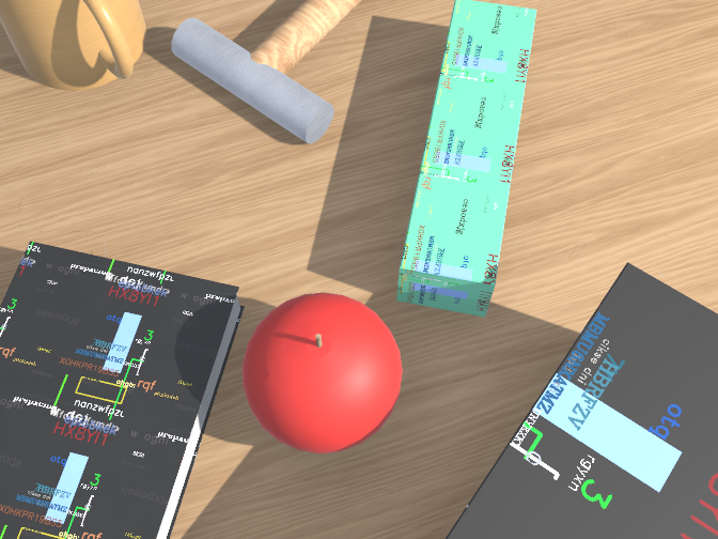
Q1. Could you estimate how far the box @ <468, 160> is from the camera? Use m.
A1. 0.480

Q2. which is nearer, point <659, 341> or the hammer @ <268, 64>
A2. point <659, 341>

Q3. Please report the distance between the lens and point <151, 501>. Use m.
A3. 0.413

